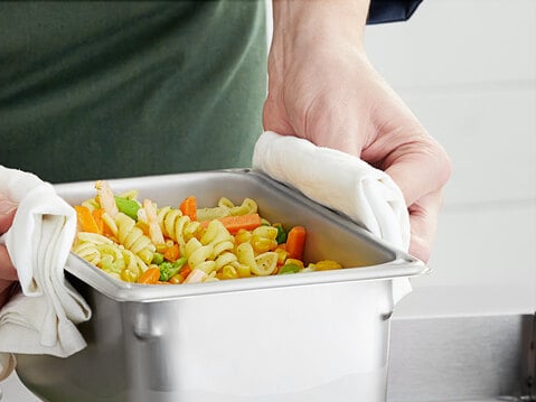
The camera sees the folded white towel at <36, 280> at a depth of 982 millimetres.
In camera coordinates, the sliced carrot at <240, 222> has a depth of 1099 millimetres.
